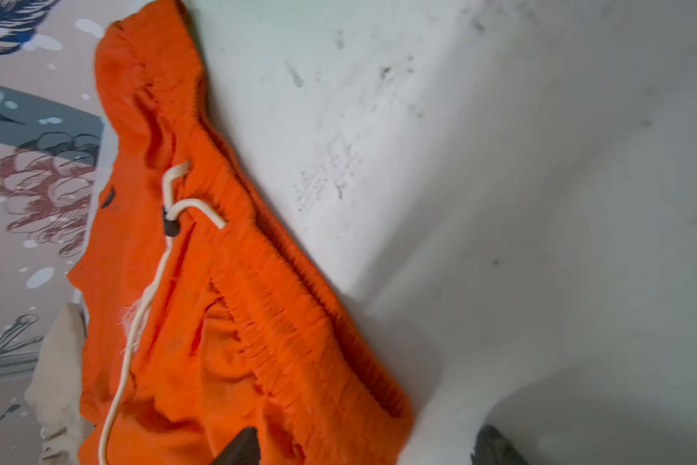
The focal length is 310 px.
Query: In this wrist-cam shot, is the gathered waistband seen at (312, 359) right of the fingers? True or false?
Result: false
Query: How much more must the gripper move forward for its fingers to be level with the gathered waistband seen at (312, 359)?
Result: Around 37 mm forward.
